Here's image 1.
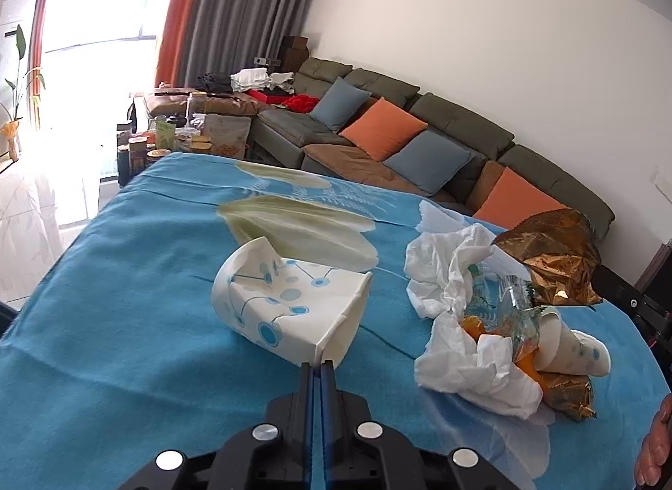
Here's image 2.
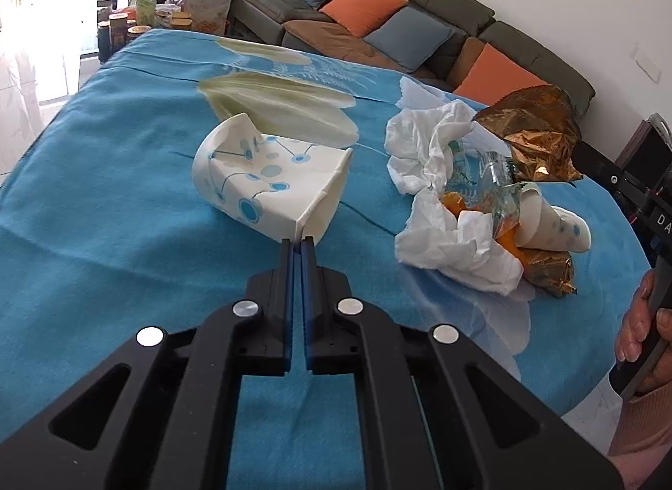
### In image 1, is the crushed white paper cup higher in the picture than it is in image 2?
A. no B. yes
A.

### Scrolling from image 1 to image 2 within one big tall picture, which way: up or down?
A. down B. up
A.

